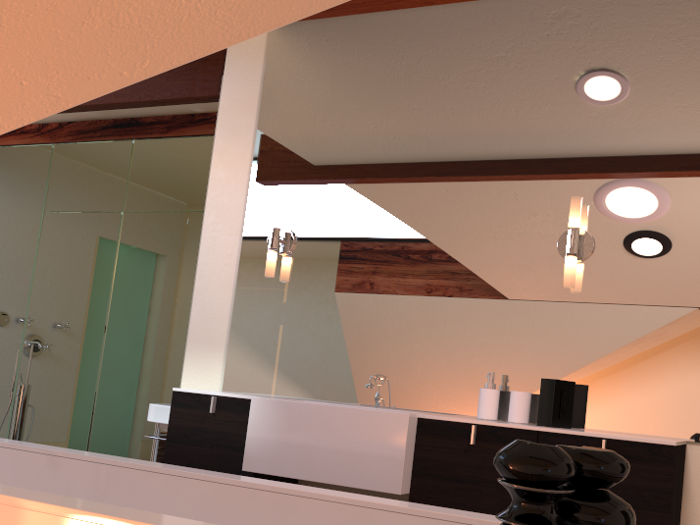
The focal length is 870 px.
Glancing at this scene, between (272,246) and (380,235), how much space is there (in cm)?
47

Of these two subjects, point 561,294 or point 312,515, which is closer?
point 312,515

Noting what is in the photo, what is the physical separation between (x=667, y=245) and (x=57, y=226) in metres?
4.08

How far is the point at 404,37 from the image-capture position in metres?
3.71

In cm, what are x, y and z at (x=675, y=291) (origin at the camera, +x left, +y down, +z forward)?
(-112, 10, 300)

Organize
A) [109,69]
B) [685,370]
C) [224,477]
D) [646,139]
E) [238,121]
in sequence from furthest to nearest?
1. [238,121]
2. [646,139]
3. [685,370]
4. [224,477]
5. [109,69]

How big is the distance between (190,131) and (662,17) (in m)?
3.04

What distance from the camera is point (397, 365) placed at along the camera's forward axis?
339cm

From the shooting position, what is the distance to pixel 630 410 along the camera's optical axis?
2.99m

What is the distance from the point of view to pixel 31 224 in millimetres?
5865

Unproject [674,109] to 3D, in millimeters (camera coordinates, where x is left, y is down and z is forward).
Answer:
(-1154, -543, 3150)

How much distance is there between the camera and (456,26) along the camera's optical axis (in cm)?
361

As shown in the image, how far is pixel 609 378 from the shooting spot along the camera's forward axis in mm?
3036

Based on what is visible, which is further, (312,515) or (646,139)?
(646,139)

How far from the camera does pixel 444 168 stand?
3.48 meters

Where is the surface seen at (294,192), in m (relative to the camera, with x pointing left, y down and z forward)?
(0.24, -0.30, 3.76)

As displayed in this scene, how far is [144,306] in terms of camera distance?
5.31 metres

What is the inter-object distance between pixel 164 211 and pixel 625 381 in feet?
10.7

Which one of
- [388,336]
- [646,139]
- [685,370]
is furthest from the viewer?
[388,336]

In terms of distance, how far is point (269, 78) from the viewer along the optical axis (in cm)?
396

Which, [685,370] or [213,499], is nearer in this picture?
[213,499]

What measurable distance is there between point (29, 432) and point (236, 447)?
2861 millimetres

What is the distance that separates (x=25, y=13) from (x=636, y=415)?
2500 millimetres
